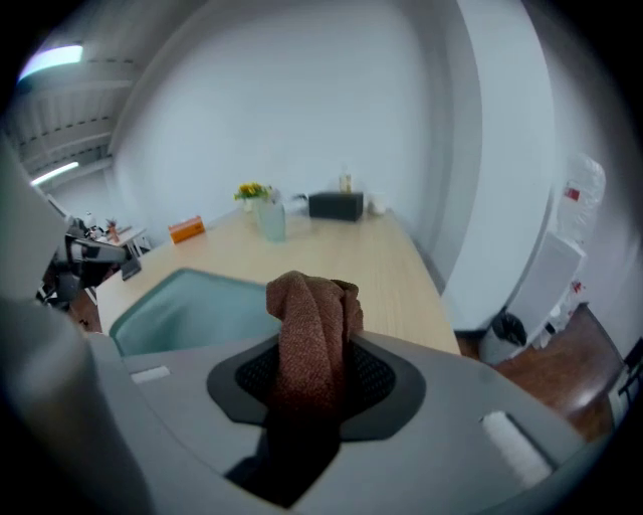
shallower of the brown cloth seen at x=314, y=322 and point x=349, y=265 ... The brown cloth seen at x=314, y=322.
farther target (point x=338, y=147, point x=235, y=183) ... Point x=235, y=183.
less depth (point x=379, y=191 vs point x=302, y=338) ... Point x=302, y=338.
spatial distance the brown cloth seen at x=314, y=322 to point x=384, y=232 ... 45 cm.
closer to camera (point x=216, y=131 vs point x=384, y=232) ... Point x=384, y=232.
